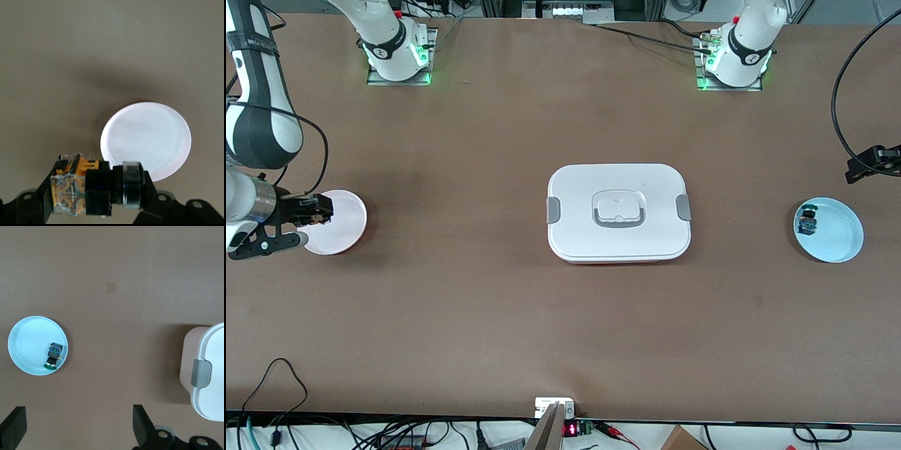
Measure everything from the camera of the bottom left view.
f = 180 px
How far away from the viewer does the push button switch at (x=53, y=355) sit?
535 millimeters
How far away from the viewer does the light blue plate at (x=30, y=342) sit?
559 millimeters
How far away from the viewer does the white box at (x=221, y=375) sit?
404 millimeters
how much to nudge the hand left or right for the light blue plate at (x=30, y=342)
left by 182 millimeters
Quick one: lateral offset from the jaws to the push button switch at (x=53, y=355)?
left by 104 millimeters
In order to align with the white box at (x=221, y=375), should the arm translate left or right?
right
